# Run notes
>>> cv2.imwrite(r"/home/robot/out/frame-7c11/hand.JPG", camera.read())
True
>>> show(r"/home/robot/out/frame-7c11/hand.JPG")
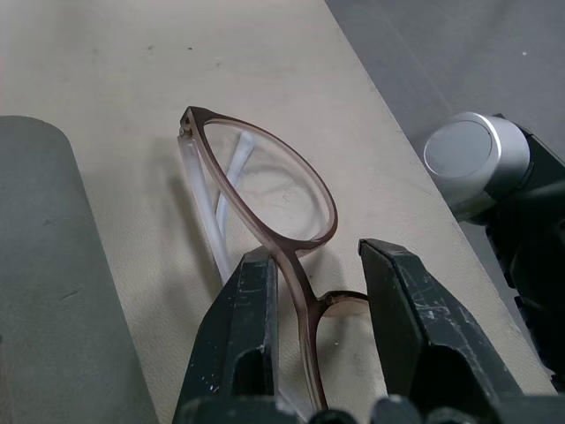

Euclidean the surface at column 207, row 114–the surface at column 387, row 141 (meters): 0.073
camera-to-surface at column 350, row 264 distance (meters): 0.118
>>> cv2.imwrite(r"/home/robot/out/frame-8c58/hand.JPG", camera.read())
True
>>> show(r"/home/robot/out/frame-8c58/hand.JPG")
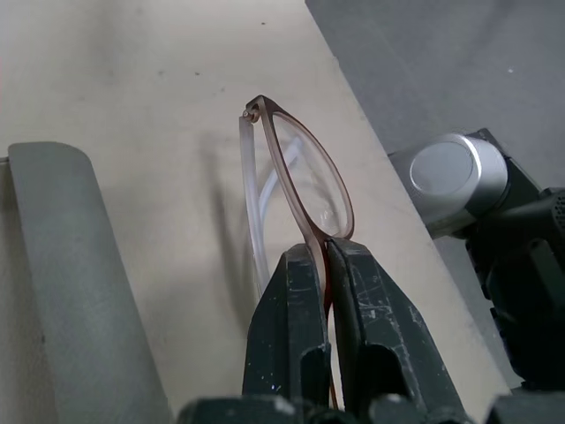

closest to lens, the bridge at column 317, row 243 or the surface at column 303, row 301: surface at column 303, row 301
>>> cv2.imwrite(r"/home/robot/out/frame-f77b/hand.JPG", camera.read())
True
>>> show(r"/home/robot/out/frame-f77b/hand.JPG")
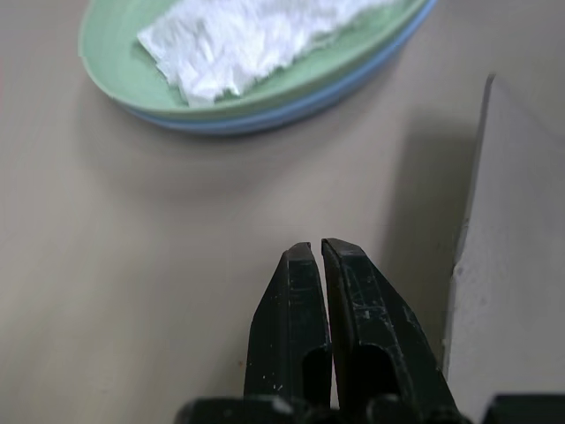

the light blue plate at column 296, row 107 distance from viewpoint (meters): 0.146
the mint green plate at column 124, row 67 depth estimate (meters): 0.190
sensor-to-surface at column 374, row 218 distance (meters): 0.135
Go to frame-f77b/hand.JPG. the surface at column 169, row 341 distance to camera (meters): 0.138
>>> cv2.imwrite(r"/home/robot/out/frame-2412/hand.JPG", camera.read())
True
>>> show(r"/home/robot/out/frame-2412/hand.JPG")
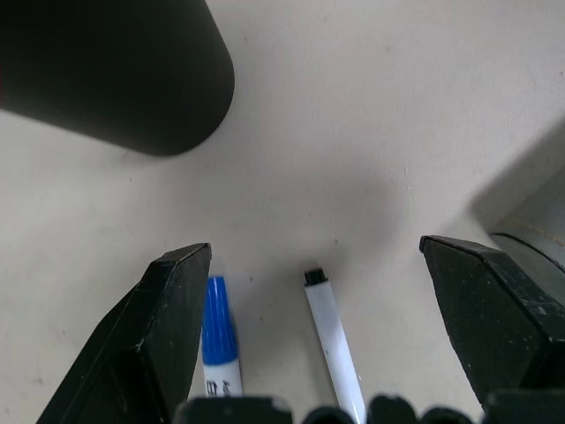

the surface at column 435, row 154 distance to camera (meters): 0.136
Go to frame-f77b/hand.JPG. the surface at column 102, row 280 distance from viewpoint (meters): 0.156
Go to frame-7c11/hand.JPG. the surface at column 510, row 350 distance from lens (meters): 0.113
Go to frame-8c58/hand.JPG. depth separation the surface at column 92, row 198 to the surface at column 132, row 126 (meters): 0.034
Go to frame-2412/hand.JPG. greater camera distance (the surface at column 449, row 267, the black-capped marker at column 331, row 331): black-capped marker at column 331, row 331
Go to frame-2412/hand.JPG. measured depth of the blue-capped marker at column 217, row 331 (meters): 0.135
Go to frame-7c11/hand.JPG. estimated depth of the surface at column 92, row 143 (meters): 0.122
